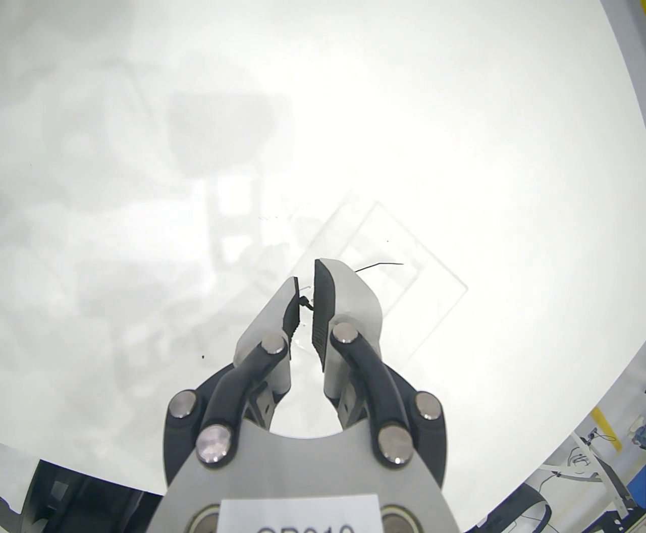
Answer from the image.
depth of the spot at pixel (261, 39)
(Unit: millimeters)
about 128 mm
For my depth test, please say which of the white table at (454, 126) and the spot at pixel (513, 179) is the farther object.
the spot at pixel (513, 179)
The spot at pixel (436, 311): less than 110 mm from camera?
no
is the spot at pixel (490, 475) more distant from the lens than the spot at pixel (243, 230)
yes
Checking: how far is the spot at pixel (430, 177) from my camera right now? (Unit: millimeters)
about 180 mm
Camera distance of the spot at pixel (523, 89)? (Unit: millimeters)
about 178 mm
